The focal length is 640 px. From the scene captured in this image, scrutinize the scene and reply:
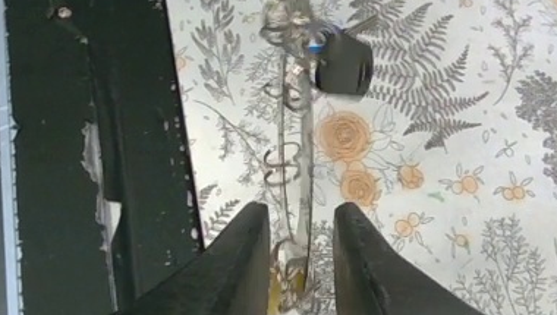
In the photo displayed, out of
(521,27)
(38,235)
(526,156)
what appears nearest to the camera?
(38,235)

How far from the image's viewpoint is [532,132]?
0.478m

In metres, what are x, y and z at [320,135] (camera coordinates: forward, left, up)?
(0.473, -0.032, 0.017)

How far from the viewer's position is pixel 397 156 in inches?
18.47

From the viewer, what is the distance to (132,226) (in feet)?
1.468

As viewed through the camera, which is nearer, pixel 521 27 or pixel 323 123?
pixel 323 123

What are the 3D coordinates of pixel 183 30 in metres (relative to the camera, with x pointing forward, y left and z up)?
(0.498, 0.074, 0.100)

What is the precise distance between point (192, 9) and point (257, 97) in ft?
0.302

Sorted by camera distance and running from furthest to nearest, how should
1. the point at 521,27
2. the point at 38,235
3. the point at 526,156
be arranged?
the point at 521,27 > the point at 526,156 > the point at 38,235

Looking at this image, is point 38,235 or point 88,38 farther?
point 88,38

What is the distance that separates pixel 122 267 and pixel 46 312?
0.055m

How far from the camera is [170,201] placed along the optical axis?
453 millimetres

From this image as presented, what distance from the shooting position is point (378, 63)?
0.493 metres

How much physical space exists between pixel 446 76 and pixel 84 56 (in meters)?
0.279

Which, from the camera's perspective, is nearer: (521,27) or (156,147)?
(156,147)

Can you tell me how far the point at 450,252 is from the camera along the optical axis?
447mm

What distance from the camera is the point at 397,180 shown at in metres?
0.463

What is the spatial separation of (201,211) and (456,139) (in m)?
0.197

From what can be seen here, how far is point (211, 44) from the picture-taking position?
1.622 ft

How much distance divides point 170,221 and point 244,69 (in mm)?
129

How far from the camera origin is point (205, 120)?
0.474m

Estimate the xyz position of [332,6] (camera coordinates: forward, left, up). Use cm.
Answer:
(50.9, -4.4, 12.3)

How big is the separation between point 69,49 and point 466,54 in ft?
1.015
